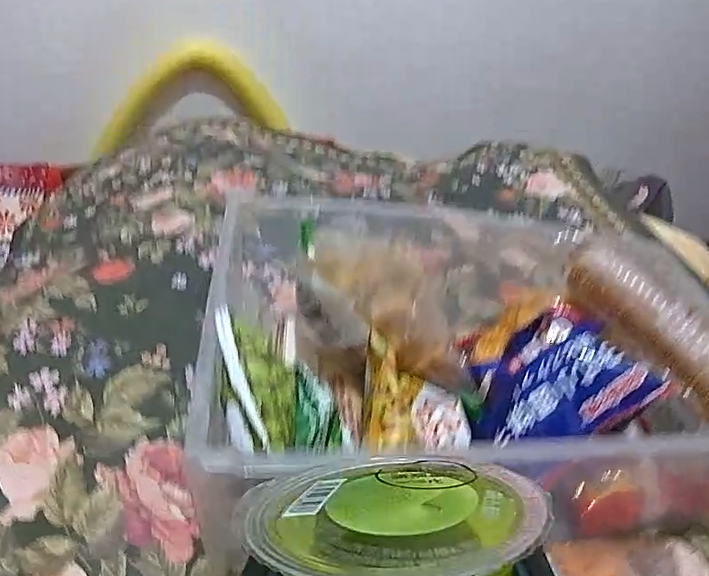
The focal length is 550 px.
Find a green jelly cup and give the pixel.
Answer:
(396, 535)

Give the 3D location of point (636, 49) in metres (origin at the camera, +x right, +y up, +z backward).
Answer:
(0.809, 0.759, -1.398)

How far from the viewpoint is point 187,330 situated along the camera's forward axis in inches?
11.28

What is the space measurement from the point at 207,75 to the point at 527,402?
1.302m

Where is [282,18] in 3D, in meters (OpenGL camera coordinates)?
(-0.185, 0.674, -1.245)

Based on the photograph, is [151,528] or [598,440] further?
[151,528]

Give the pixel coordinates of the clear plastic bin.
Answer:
[212,391]

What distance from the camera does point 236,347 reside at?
0.589 ft

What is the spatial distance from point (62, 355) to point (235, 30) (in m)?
1.195

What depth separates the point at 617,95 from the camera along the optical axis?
1.488 metres

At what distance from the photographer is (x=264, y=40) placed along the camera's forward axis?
127.0 centimetres

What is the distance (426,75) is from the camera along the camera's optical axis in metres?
1.396

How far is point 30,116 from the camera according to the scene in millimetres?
1217

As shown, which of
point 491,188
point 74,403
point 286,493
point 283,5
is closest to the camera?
point 286,493

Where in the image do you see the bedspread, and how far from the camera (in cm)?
[59,463], 21.2 cm

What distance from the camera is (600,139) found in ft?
5.168

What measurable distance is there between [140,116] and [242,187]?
1055mm

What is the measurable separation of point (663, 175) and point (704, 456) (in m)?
1.839

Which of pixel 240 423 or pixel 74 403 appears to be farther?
pixel 74 403

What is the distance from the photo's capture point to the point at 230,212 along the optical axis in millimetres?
249
